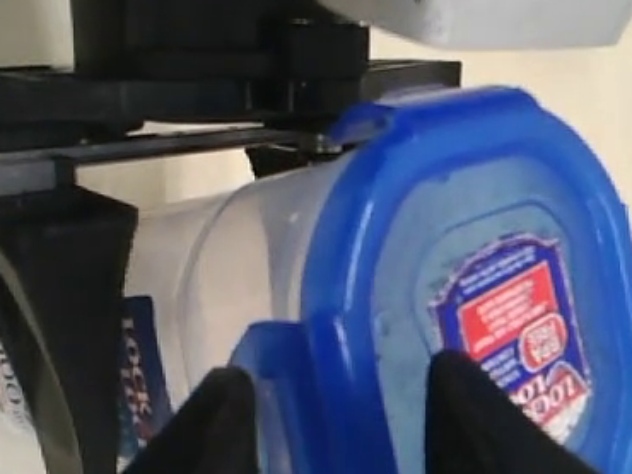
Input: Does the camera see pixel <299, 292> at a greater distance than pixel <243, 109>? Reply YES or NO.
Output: NO.
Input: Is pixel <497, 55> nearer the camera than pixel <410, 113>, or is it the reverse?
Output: Pixel <410, 113>.
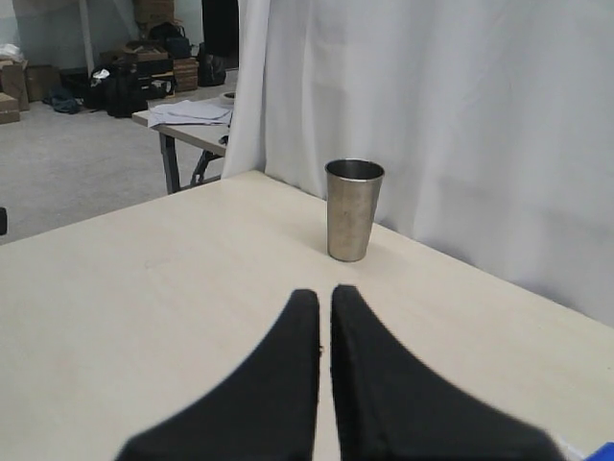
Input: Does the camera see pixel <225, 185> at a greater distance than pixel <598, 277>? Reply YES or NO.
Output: YES.
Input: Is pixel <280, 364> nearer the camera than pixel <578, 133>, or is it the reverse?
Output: Pixel <280, 364>.
